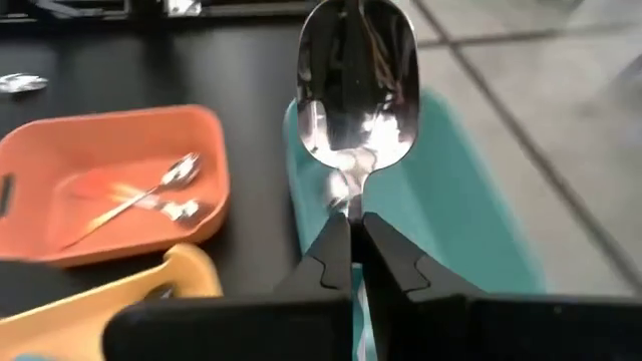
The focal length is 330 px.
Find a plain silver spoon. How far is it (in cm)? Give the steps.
Location: (357, 90)
Edge pixels: (297, 104), (418, 104)
Apparent size = 418 - 297 = 121 px
Real size: about 3.7 cm
Depth = focal length * real size / apparent size = 330 * 3.7 / 121 = 10.1 cm
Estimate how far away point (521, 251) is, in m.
0.28
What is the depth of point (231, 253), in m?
0.37
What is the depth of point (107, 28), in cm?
52.7
